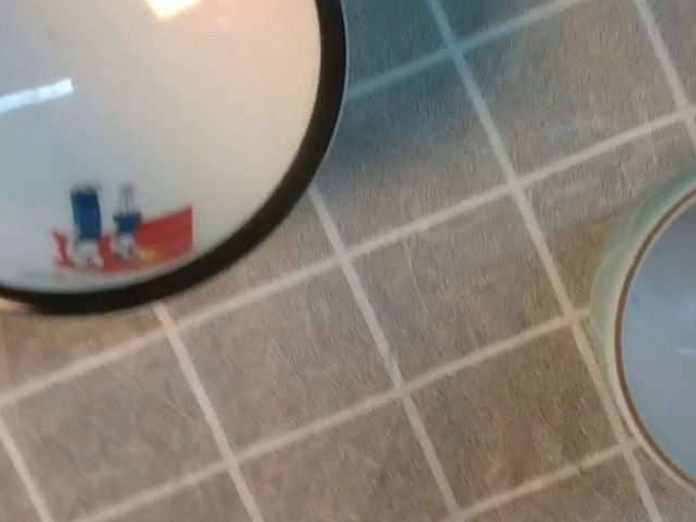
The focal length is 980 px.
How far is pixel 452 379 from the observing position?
257mm

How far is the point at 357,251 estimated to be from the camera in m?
0.255

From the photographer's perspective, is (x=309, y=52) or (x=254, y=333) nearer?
(x=309, y=52)

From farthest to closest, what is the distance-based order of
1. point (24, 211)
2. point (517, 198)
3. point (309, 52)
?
point (517, 198) → point (24, 211) → point (309, 52)

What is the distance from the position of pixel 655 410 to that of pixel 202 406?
4.59 inches

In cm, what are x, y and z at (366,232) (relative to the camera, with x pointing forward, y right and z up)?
(25.4, 0.5, 0.7)

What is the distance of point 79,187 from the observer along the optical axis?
0.230 meters

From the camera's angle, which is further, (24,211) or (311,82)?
(24,211)

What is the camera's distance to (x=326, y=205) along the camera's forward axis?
25.4 cm

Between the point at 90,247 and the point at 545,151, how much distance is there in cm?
11.1

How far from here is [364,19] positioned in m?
0.247

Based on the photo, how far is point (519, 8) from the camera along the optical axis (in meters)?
0.243

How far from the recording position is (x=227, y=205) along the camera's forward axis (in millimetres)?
212

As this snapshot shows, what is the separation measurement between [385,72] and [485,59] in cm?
2.6

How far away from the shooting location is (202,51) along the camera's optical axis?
0.227 m

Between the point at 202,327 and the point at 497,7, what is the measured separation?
11.1 centimetres

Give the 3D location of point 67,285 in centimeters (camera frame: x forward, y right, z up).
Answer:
(21.0, -5.6, -0.5)

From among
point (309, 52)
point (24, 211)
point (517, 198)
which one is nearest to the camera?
point (309, 52)

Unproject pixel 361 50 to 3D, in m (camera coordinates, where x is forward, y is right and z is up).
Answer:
(0.248, 0.003, 0.053)

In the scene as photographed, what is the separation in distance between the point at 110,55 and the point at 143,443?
9.9cm

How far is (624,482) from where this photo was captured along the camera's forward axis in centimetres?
25.8

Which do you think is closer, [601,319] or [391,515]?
[601,319]

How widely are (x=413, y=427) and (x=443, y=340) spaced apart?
2.4 centimetres
